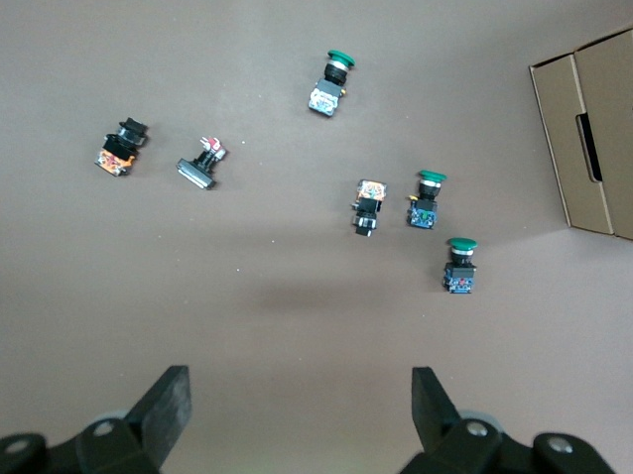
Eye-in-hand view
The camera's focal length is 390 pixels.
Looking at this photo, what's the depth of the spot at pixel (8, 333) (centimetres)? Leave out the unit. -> 57.3
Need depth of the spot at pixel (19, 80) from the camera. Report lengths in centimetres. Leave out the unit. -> 50.8
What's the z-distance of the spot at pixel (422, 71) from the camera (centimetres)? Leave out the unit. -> 52.3
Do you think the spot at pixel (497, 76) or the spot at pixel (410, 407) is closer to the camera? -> spot at pixel (497, 76)
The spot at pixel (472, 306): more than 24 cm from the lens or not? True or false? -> true
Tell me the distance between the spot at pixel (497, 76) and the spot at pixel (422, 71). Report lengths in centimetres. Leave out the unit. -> 10.7
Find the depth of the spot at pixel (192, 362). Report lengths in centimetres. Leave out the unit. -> 59.1
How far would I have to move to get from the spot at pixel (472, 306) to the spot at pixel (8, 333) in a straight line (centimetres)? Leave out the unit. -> 70.4
